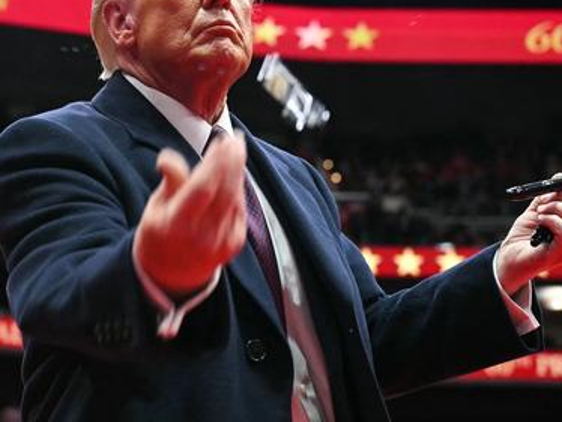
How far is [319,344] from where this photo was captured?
1592 mm

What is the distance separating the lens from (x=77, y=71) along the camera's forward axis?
19671 mm

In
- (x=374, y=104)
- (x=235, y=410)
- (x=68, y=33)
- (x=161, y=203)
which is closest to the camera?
(x=161, y=203)

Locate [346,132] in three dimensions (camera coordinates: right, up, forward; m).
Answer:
(1.12, 1.34, 20.86)

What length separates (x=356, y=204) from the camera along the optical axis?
1753cm

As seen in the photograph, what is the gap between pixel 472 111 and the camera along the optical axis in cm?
2096

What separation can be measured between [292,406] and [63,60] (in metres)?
18.5

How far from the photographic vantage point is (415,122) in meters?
21.0

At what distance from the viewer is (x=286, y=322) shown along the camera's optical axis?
160 centimetres

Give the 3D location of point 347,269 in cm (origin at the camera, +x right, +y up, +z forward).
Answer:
(10, -8, 175)

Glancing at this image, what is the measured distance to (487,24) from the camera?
18.3 meters

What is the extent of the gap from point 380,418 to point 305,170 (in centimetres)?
53

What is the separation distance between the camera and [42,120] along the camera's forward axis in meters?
1.52

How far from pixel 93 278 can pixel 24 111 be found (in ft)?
62.3

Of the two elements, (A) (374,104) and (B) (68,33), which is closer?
(B) (68,33)

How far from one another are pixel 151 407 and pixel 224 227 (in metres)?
0.30

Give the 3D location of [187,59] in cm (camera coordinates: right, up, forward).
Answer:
(-13, 20, 163)

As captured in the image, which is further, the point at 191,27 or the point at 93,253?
the point at 191,27

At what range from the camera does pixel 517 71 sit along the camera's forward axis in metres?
20.7

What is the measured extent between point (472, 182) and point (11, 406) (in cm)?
776

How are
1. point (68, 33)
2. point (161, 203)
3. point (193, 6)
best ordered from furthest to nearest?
point (68, 33) → point (193, 6) → point (161, 203)

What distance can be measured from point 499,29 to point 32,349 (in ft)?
57.1

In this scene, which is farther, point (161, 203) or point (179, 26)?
point (179, 26)
